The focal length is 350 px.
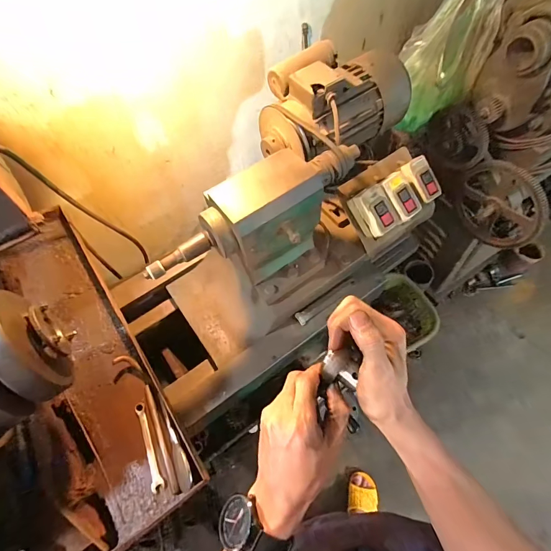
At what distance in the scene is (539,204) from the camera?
85.1 centimetres

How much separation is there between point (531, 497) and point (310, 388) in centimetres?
128.5

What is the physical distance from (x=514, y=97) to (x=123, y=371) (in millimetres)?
1014

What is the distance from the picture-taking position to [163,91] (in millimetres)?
945

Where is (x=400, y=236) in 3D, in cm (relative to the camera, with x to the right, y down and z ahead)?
(24.5, -7.7, 68.2)

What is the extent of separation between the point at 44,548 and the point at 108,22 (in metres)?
1.013

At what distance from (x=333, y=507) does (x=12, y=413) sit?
1.112 meters

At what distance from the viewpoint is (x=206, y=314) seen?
26.76 inches

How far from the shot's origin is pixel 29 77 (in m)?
0.733

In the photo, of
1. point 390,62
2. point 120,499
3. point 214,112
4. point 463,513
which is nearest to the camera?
point 463,513

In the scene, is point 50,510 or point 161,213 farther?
point 161,213

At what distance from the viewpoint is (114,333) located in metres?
0.642

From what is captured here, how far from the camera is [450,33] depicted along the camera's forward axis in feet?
2.747

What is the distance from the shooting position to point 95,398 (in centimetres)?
59.0

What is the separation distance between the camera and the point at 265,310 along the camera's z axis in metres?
0.626

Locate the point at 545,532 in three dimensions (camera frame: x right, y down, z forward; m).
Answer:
(0.820, 0.779, 1.067)

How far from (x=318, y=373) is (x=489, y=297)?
1.343 m

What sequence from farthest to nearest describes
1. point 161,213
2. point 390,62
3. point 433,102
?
point 161,213, point 433,102, point 390,62

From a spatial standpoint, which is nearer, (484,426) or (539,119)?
(539,119)

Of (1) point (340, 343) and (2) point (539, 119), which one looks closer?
(1) point (340, 343)

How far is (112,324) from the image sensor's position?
25.58 inches

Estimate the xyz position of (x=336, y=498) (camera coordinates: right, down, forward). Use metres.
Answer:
(0.208, 0.756, 1.184)

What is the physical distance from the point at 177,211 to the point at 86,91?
1.477ft
